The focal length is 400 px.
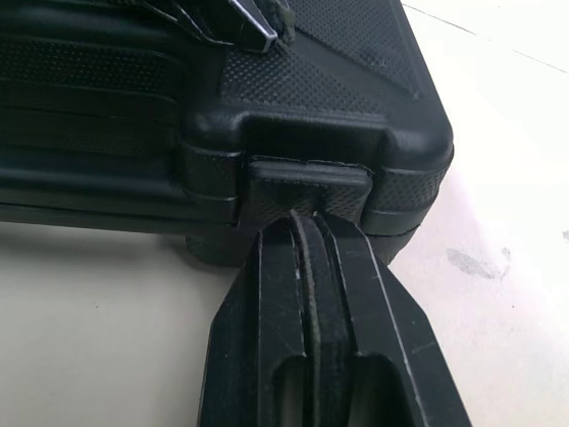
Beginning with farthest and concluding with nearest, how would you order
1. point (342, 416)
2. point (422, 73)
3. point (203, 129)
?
1. point (422, 73)
2. point (203, 129)
3. point (342, 416)

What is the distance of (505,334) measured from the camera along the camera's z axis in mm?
124

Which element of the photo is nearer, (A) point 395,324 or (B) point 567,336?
(A) point 395,324

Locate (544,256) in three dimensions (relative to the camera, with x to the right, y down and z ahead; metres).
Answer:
(0.095, 0.016, 0.147)

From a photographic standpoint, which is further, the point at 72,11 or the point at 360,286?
the point at 72,11

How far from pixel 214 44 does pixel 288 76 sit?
1.9cm

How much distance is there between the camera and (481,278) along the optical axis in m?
0.137

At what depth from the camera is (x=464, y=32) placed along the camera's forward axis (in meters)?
0.279

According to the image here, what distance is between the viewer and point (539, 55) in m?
0.266

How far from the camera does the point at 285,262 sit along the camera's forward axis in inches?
2.67

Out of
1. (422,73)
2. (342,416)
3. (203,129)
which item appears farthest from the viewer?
(422,73)

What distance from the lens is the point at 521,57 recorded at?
261 millimetres

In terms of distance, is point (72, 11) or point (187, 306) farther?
point (187, 306)

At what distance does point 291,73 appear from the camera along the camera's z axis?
9.2 cm

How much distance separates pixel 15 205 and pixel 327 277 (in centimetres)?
8.1

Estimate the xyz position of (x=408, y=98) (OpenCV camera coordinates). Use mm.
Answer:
(30, -28, 96)

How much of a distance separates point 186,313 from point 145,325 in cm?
1.1

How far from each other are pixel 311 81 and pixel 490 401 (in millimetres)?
98

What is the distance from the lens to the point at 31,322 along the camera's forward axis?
0.103 m

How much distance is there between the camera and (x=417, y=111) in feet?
0.307

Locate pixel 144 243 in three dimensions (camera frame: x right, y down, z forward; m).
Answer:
(-0.043, 0.009, 0.121)

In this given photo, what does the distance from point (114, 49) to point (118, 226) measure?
4.3cm
